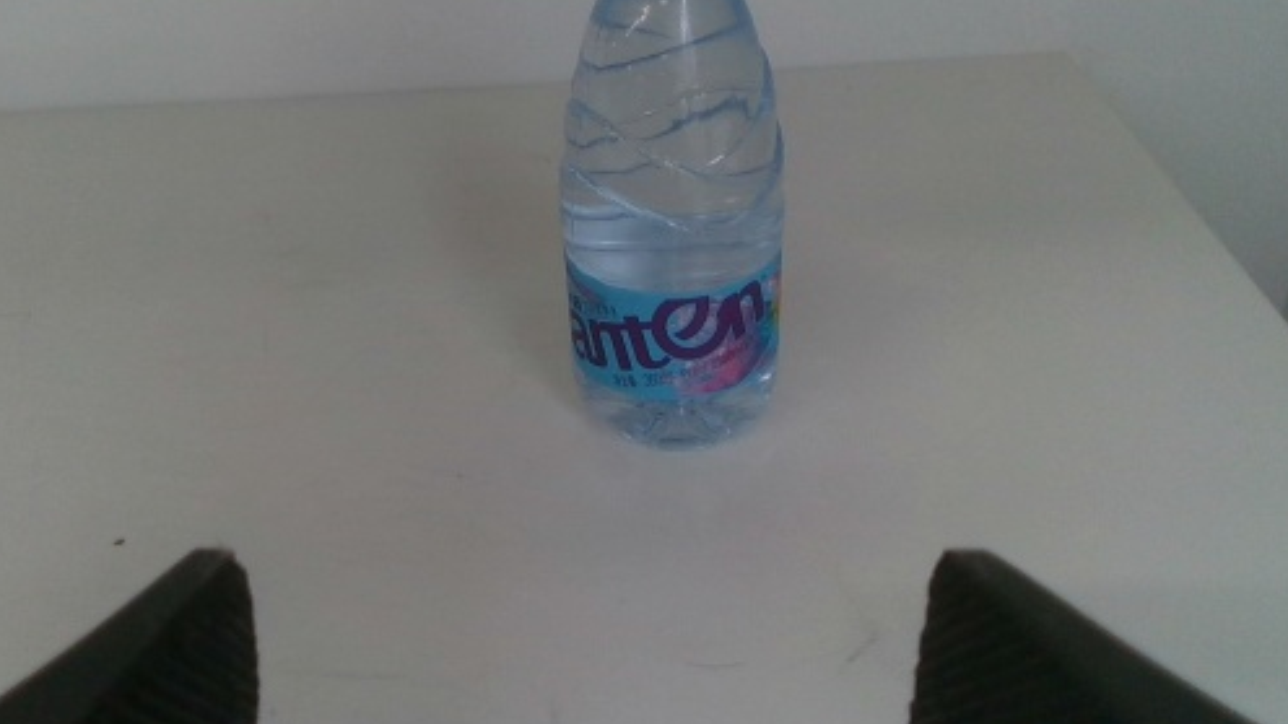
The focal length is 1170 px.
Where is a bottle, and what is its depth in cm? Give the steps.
Position in the image: (673, 154)
Opposite edges: (564, 156), (782, 156)
Apparent size = 782 - 564 = 218 px
Real size: about 6.0 cm
Distance from the camera = focal length * real size / apparent size = 1170 * 6.0 / 218 = 32.2 cm
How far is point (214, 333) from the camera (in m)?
0.448
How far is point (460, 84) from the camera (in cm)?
63.2
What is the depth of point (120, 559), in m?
0.349
